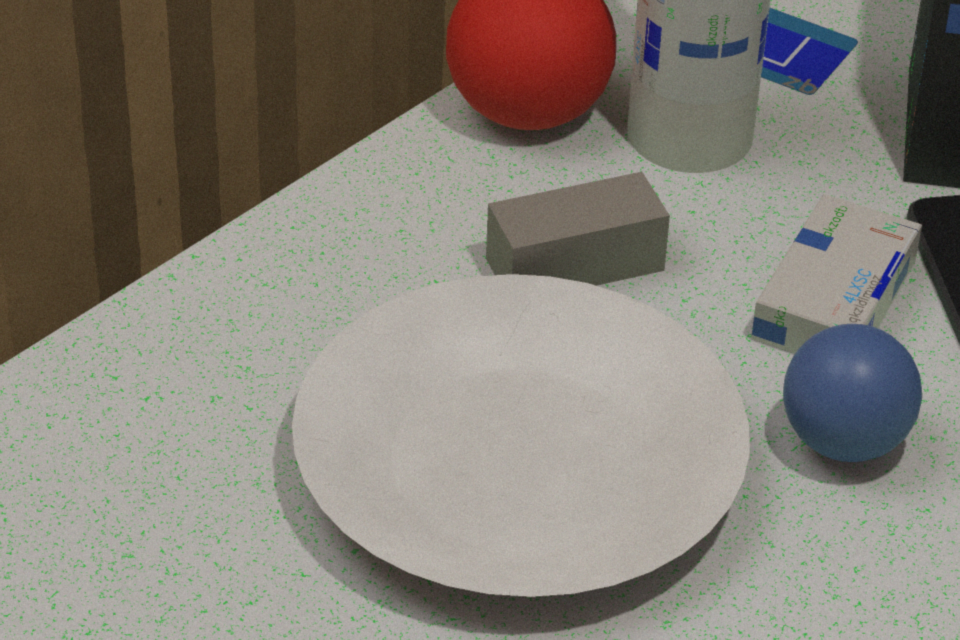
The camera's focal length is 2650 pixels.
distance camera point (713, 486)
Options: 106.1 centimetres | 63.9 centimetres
106.1 centimetres
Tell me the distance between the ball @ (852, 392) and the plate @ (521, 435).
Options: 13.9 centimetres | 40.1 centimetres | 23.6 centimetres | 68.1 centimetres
13.9 centimetres
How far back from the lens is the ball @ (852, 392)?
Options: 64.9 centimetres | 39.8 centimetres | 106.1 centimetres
106.1 centimetres
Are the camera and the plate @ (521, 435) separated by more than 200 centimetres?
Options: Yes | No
No
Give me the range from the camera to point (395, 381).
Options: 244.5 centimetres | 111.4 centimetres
111.4 centimetres
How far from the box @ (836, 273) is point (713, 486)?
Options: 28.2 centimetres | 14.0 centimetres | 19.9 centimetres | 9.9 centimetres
14.0 centimetres
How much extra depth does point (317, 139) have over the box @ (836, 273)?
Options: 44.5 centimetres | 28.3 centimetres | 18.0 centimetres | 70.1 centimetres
70.1 centimetres
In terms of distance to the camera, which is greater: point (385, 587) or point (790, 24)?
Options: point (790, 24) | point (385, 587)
point (790, 24)
